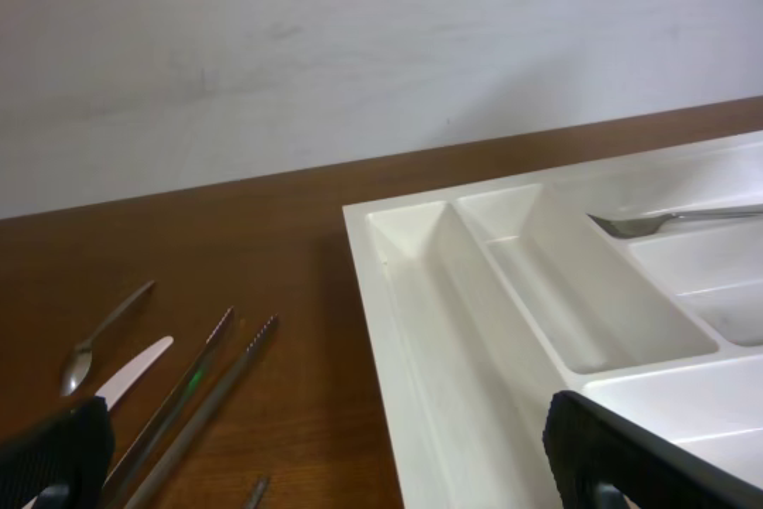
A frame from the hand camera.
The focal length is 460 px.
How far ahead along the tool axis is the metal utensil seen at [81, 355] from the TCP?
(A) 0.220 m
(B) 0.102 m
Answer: A
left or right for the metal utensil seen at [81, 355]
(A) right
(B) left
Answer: B
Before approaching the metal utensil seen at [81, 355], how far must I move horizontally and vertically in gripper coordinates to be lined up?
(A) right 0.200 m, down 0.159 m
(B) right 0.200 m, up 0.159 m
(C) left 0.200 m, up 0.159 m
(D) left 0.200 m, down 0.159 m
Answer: D
